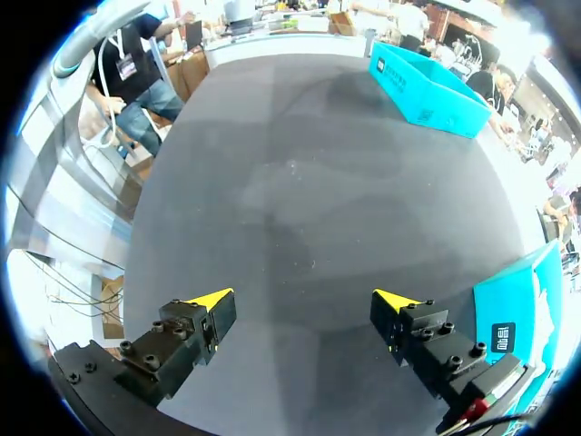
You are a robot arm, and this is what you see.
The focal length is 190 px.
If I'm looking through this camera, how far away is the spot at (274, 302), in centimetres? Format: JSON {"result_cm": 23.4}
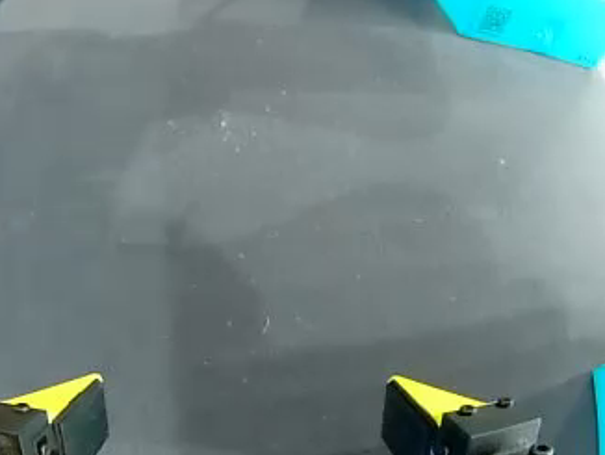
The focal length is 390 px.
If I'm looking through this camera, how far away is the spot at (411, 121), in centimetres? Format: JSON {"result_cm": 35.0}
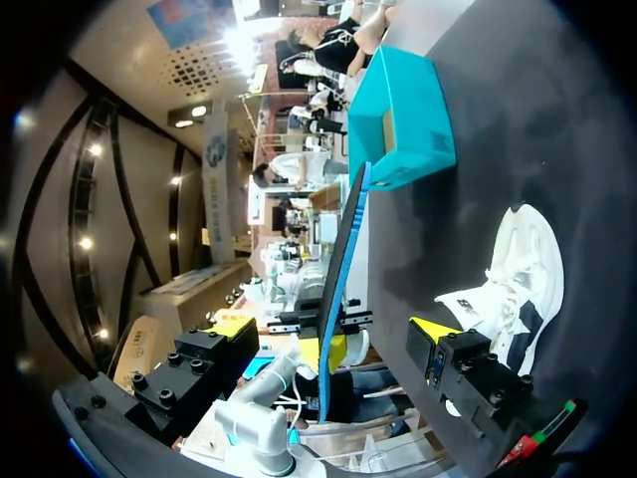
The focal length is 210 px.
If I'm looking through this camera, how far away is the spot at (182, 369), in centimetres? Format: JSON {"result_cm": 5.2}
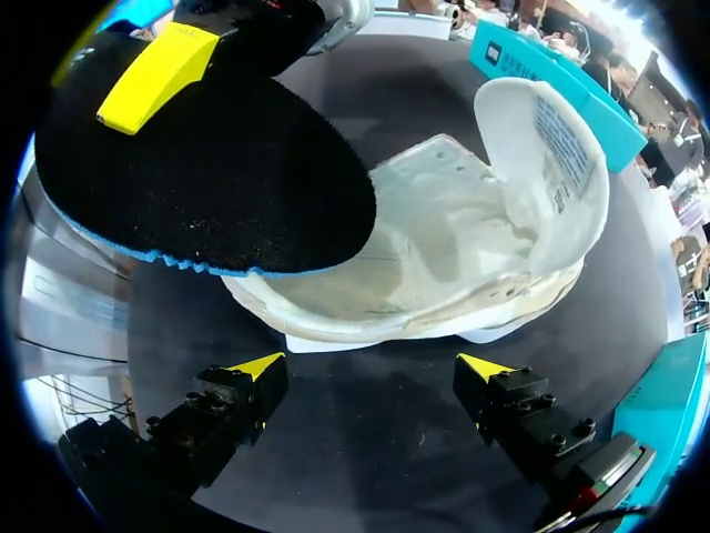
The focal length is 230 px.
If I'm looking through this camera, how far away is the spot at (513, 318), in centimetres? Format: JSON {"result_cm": 13.8}
